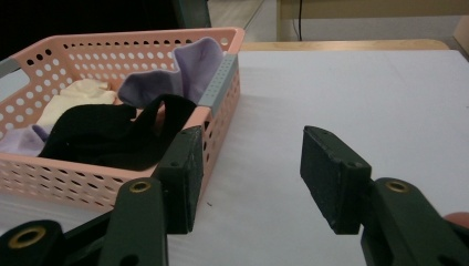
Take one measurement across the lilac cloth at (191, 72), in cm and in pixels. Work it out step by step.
Real span: about 11.2 cm
Edge pixels: (133, 106), (223, 54)
Span in pixels = sqrt((223 - 133)^2 + (106 - 54)^2) = 104 px
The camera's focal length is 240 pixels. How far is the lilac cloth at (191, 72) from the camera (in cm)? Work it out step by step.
Depth = focal length * real span / span in pixels = 240 * 11.2 / 104 = 25.8 cm
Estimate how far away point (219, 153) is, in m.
0.25
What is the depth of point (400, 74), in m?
0.30
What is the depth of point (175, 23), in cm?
146.8
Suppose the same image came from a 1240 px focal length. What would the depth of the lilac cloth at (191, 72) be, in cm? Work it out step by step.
Depth = focal length * real span / span in pixels = 1240 * 11.2 / 104 = 133.5 cm
